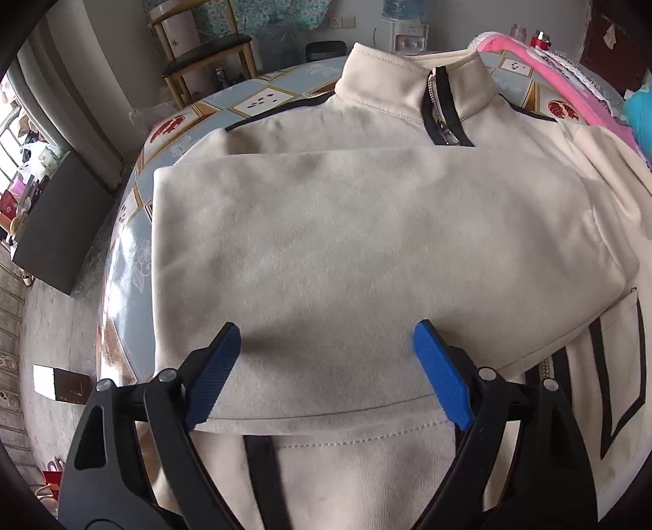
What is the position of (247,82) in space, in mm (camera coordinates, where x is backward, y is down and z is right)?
(-285, -260, -117)

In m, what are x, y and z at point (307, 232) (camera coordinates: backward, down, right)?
(-0.143, -0.016, -0.012)

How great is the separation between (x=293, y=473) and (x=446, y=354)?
92 mm

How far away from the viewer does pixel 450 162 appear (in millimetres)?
164

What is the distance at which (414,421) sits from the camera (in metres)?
0.10

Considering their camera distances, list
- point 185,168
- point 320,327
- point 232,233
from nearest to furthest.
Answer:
1. point 320,327
2. point 232,233
3. point 185,168

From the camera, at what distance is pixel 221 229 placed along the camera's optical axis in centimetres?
14.6

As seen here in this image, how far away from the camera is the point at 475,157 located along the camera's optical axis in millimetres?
165

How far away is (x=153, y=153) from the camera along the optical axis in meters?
0.23

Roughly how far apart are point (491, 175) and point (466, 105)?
9.1cm

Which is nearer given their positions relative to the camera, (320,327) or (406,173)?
(320,327)

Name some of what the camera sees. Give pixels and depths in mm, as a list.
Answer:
- cream zip-collar jacket [367,228]: 141 mm

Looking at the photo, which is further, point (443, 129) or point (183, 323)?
point (443, 129)

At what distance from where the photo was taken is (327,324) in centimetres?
11.9

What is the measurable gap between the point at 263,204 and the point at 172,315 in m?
0.09

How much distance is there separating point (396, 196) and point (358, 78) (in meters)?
0.14

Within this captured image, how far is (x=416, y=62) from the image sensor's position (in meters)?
0.17

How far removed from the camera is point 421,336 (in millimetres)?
102
